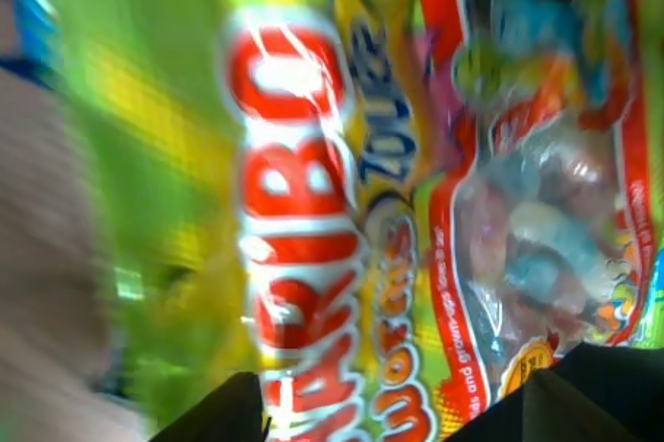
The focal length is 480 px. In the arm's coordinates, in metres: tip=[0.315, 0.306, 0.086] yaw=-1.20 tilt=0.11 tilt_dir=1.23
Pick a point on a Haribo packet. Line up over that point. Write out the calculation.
Haribo packet: pixel (301, 168)
Spot straight below the gripper: (409, 239)
Offset right in the picture ≈ -0.018 m
Offset up in the picture ≈ 0.046 m
Picture right, in the arm's axes = (cos(yaw), sin(yaw)) = (cos(-1.20), sin(-1.20)) = (0.362, -0.932)
Picture up, in the arm's axes = (-sin(yaw), cos(yaw)) = (0.932, 0.362)
Move = offset right * picture right + offset up * picture up = -0.018 * (0.362, -0.932) + 0.046 * (0.932, 0.362) = (0.036, 0.033) m
New position = tip + move = (0.315, 0.306) + (0.036, 0.033) = (0.351, 0.339) m
Distance to move = sqrt(0.036^2 + 0.033^2) = 0.049 m
Lined up already (within 0.02 m)? 0.049 >= 0.02, so no
